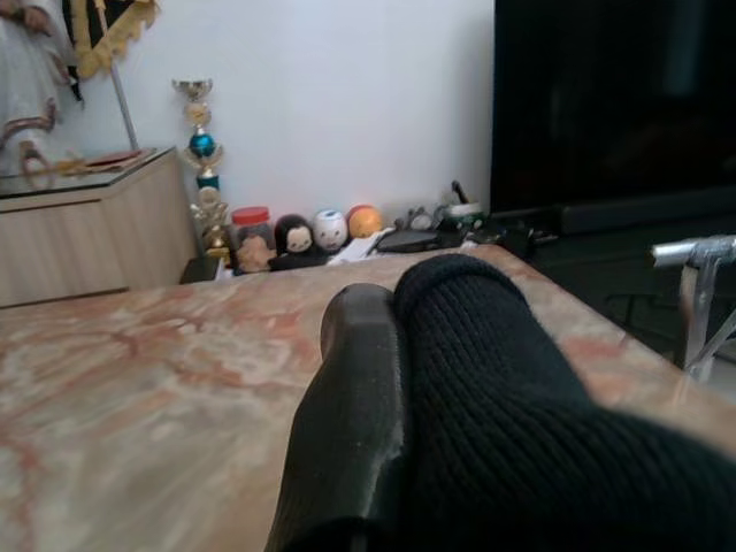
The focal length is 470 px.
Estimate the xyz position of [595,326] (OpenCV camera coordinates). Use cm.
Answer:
(25.7, 5.8, 53.6)

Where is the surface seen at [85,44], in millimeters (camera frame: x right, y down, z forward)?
(-685, -553, 1099)

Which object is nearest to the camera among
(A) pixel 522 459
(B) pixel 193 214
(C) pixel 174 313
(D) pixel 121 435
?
(A) pixel 522 459

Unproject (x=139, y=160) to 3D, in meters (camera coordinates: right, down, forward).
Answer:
(-0.475, -0.236, 0.941)

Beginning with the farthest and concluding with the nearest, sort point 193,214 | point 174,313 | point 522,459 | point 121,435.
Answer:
point 193,214 → point 174,313 → point 121,435 → point 522,459

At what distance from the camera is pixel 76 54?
110.2 cm

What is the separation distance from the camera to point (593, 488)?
0.06m

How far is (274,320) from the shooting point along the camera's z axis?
61.3 centimetres

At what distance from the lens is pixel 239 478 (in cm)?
36.1

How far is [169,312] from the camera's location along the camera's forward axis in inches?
26.26

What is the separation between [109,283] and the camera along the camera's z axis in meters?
0.77

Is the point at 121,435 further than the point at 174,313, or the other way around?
the point at 174,313

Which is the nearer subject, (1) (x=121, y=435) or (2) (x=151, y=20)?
(1) (x=121, y=435)

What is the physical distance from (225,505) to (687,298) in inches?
19.61

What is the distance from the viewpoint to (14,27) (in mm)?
968

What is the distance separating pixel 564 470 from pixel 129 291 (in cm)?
83.9

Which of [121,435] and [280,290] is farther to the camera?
[280,290]

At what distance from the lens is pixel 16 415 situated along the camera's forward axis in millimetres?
464

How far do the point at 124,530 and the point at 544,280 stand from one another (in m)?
0.57

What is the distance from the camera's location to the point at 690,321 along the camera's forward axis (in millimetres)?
502

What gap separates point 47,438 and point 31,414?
0.06m

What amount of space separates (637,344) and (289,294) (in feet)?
1.48

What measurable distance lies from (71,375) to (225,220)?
0.73 metres
